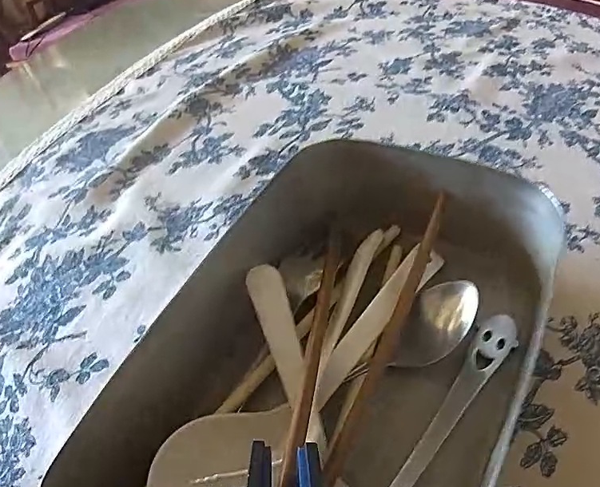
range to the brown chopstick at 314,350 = 18.4 centimetres
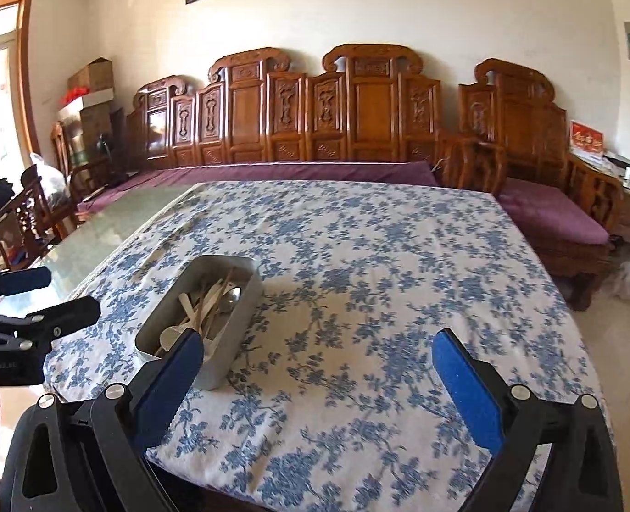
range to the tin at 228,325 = 32.5 centimetres
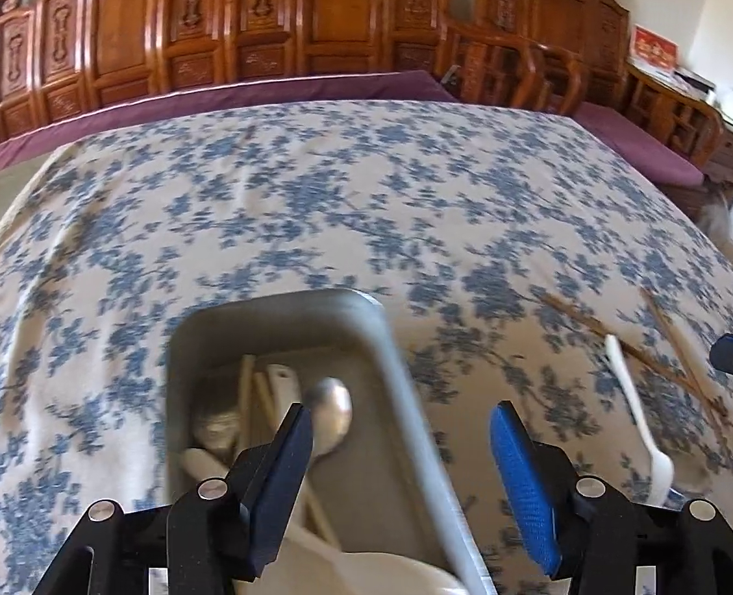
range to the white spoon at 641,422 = 22.5 centimetres
